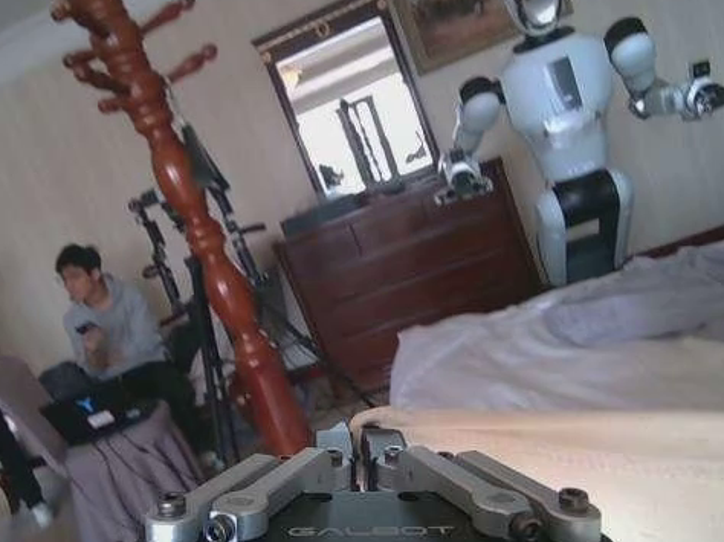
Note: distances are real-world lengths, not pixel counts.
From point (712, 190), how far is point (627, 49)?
1.97 m

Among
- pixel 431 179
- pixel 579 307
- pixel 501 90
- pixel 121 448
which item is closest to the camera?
pixel 579 307

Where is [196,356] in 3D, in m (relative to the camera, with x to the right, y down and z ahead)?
(-0.862, 0.446, 3.058)

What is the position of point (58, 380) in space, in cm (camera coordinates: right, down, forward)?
(-169.3, 61.4, 321.3)

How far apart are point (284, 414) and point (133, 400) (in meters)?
1.52

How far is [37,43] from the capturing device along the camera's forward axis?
11.080 ft

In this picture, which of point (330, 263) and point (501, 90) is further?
point (330, 263)

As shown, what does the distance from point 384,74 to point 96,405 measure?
2176 millimetres

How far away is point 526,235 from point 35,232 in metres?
2.87

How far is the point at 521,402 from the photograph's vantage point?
1.01 m

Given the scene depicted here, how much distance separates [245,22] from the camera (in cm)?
329.0

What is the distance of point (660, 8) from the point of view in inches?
123.91

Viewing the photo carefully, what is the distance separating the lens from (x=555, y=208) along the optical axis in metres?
1.86

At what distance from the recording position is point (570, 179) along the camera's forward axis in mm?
1816

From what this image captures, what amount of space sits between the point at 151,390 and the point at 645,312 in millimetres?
2379

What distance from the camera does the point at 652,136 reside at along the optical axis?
3267mm

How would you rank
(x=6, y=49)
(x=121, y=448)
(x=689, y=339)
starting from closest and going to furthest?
(x=689, y=339)
(x=121, y=448)
(x=6, y=49)

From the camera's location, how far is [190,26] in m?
3.31

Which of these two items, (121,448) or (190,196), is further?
(121,448)

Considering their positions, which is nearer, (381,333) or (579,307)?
(579,307)

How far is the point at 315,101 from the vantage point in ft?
10.80

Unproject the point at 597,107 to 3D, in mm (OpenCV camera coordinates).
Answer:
(639, -443, 1702)

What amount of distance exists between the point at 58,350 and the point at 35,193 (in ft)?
3.29
